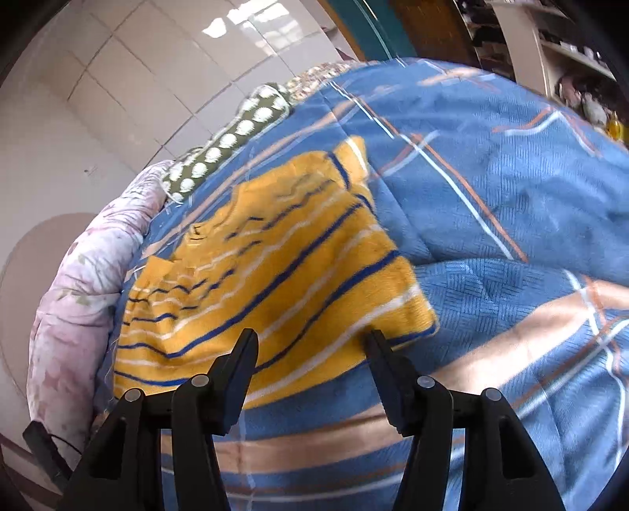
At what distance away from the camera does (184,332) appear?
0.619 ft

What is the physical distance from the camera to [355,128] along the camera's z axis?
277 millimetres

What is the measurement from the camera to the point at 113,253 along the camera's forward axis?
53.9 cm

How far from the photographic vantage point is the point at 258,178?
319 millimetres

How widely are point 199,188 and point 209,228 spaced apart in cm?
26.8

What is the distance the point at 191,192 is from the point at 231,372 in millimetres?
599

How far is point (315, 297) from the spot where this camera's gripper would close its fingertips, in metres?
0.022

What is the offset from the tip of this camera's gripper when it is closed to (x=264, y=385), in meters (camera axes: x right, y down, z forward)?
(-0.031, 0.040, 0.015)

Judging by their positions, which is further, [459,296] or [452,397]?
[459,296]

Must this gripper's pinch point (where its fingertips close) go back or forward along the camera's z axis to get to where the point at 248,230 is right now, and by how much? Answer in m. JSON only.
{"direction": "forward", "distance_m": 0.065}

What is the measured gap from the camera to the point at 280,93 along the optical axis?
0.463 meters

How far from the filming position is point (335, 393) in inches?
4.90

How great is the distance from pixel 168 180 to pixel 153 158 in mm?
1835

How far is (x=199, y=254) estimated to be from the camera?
11.08 inches

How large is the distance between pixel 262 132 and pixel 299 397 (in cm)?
55.9

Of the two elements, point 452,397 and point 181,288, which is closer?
point 452,397

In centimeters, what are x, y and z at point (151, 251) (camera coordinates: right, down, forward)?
(-40.3, -4.9, 51.6)

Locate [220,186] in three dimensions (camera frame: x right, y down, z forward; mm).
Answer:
(-180, -169, 442)

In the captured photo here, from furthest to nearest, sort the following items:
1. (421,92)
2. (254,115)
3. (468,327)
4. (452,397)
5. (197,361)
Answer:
(254,115), (421,92), (197,361), (468,327), (452,397)

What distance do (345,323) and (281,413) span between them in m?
0.074

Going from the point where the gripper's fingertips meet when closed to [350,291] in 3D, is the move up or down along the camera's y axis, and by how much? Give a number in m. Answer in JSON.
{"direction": "up", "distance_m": 0.026}

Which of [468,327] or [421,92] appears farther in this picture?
[421,92]

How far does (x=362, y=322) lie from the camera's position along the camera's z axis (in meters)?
0.115

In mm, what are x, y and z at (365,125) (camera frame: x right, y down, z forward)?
(73, -189, 267)

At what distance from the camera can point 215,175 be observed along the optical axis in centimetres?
51.7

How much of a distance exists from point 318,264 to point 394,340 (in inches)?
2.42

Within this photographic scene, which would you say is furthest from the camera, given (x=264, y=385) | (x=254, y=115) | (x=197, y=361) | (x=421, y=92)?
(x=254, y=115)
